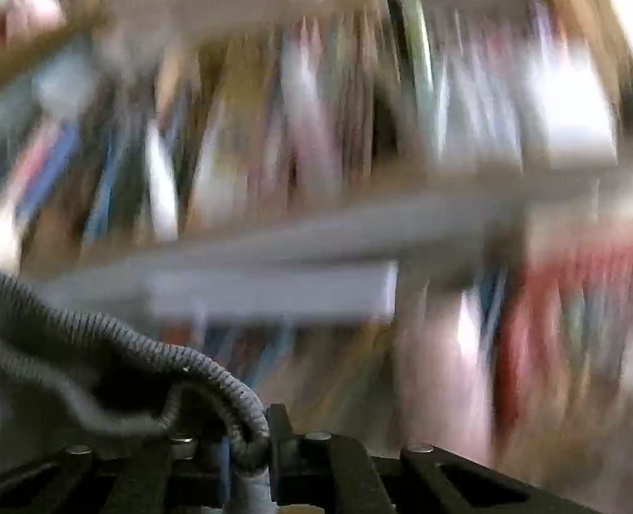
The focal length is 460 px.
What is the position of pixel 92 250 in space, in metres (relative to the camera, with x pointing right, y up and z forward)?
(-0.222, 0.010, 0.430)

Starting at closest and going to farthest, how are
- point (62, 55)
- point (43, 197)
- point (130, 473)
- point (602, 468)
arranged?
point (130, 473) → point (602, 468) → point (62, 55) → point (43, 197)

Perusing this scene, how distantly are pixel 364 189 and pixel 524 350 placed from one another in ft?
0.740

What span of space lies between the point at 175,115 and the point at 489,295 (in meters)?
0.388

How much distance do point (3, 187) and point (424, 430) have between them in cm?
52.6

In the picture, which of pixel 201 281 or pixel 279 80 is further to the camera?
pixel 279 80

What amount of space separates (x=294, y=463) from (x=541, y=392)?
438 mm

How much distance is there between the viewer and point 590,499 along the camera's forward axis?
0.337 meters

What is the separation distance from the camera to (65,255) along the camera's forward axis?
1.414 feet

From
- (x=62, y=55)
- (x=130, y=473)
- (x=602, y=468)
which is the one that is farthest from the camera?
(x=62, y=55)

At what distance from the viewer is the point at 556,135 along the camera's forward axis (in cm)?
38.5

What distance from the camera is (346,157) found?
0.448 meters

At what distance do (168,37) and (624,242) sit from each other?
0.570 m

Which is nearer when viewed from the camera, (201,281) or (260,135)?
(201,281)

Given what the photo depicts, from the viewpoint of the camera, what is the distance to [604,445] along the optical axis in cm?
36.9

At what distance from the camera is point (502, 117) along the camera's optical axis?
38.8 cm

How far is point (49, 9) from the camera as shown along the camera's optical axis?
0.446 metres

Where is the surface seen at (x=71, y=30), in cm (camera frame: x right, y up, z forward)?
(-27.5, 27.8, 45.1)

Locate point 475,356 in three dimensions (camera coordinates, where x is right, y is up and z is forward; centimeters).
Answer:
(13.8, -8.2, 38.0)

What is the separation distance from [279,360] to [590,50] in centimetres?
46.7

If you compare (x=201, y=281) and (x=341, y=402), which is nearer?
(x=201, y=281)

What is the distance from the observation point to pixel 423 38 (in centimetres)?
40.5

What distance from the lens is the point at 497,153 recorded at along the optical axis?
0.389m
